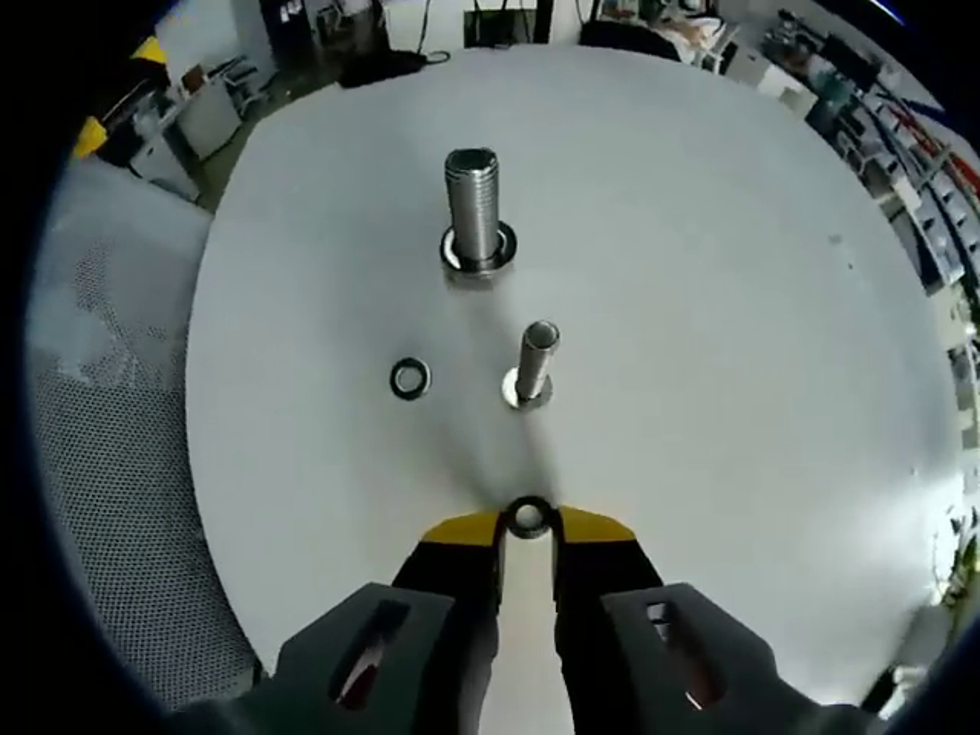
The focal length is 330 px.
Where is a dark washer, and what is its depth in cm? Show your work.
Pixel: (409, 377)
Opposite edges: (410, 357), (410, 400)
Span in the image = 400 - 357 = 43 px
Real span ~ 1.9 cm
Depth = focal length * real span / span in the image = 330 * 1.9 / 43 = 14.6 cm
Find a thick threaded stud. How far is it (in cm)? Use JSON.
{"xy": [473, 207], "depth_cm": 10.9}
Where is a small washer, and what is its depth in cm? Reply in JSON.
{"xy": [530, 516], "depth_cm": 12.2}
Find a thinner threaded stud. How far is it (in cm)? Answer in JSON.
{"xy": [536, 362], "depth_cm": 9.2}
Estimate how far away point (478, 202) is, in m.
0.107
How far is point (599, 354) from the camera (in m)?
0.146
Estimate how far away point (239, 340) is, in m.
0.138
